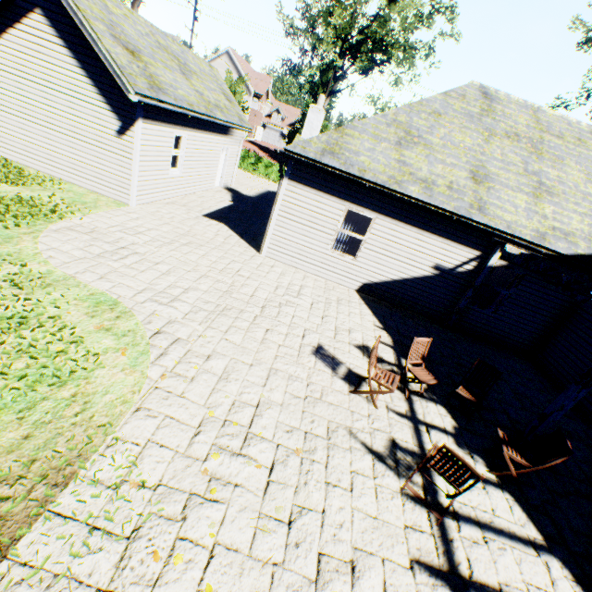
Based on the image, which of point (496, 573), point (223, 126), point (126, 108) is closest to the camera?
point (496, 573)

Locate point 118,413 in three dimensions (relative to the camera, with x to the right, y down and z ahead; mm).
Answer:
(-2332, 1553, 3896)

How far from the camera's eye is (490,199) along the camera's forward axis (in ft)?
29.7

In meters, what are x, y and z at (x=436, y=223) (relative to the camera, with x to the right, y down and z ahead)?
(4.28, -2.22, 9.05)

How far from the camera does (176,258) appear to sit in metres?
8.10

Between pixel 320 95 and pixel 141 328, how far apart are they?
11748mm

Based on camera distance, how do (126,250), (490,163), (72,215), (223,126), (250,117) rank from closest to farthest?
1. (126,250)
2. (72,215)
3. (490,163)
4. (223,126)
5. (250,117)

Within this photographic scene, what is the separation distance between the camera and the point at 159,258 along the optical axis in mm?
7805

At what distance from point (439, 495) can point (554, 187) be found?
10.6m

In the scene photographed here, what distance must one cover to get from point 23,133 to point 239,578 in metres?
13.7

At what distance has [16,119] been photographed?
9.73 metres

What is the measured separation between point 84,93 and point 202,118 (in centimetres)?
398

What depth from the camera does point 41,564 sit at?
251 centimetres

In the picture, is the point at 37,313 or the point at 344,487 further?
the point at 37,313

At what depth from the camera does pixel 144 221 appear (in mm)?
9570

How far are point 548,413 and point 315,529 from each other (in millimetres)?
4959

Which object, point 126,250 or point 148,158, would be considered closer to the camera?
point 126,250

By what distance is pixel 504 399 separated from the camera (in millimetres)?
7379

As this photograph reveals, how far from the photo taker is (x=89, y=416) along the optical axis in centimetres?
374

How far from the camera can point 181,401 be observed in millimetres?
4352

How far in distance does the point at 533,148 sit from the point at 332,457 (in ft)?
40.7

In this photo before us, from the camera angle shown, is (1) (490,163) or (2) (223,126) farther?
(2) (223,126)

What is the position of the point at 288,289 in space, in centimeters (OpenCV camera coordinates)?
(-23, -18, 870)
